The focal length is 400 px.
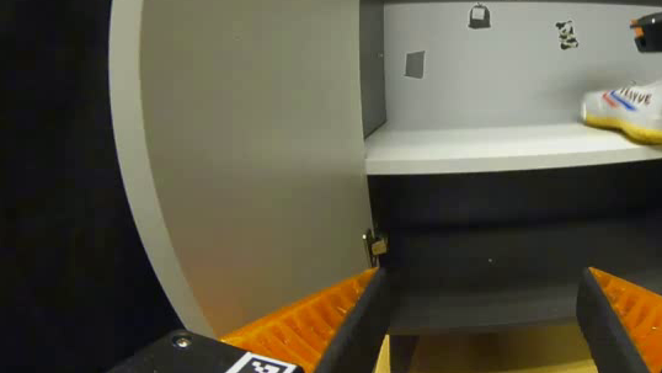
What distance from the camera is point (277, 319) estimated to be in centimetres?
12.7

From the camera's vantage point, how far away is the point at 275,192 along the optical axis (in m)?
0.191

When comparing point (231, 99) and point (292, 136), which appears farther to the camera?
point (292, 136)

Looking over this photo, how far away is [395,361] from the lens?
44.0 cm

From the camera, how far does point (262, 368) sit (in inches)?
3.57

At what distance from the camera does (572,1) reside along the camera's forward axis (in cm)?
46.7

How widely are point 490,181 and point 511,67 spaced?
0.212m

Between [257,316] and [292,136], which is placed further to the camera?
[292,136]

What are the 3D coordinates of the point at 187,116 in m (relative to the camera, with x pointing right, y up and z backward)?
(-0.049, 0.023, -0.124)

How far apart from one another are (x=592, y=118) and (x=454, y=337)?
394 millimetres

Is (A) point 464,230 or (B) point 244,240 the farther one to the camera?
(A) point 464,230

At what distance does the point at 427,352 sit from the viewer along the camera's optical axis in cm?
49.7

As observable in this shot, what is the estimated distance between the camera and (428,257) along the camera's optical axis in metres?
0.519

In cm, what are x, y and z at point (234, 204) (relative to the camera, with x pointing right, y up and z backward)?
(-3.9, -1.0, -15.6)

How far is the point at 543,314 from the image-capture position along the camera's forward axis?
351 millimetres

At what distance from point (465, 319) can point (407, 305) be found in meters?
0.068

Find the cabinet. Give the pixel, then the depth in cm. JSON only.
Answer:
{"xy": [255, 63], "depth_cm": 16.5}

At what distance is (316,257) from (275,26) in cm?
14.8
